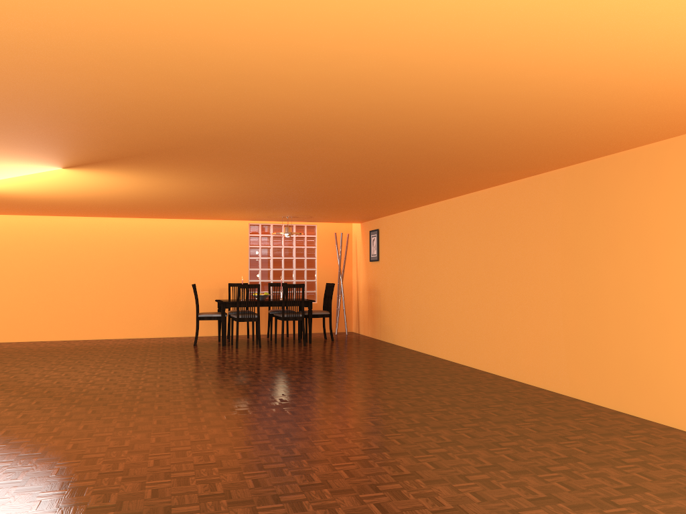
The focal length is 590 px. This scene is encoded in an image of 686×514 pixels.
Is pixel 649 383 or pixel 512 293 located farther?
pixel 512 293

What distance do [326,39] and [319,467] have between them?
74.5 inches

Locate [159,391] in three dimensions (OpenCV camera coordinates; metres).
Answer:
(-1.44, 1.05, 4.65)

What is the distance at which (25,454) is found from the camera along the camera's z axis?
2999mm

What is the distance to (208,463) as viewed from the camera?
112 inches

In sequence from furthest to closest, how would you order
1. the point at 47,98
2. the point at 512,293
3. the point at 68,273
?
1. the point at 68,273
2. the point at 512,293
3. the point at 47,98

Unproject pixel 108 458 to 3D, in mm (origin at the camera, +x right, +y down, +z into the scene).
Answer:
(-1155, 996, 2930)

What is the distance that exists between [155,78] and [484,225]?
3819 millimetres

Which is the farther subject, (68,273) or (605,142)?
(68,273)

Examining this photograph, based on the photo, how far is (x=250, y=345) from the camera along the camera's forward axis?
7.76 m

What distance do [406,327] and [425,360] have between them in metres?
1.11

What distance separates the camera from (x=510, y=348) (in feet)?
17.0

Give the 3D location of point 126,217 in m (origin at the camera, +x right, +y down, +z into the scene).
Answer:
(-2.97, -0.55, 8.15)

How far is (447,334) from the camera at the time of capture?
633 cm

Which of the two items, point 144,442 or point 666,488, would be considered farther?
point 144,442

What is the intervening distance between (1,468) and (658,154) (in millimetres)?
3965

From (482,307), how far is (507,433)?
2.34 meters

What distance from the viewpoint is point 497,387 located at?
476 cm

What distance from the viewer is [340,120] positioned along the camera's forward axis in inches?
122

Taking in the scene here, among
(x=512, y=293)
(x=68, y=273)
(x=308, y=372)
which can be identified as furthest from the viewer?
(x=68, y=273)

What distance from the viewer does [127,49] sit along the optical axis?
2.14 meters

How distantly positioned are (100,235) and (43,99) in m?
6.19

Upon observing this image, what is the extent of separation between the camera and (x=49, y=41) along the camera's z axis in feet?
6.74
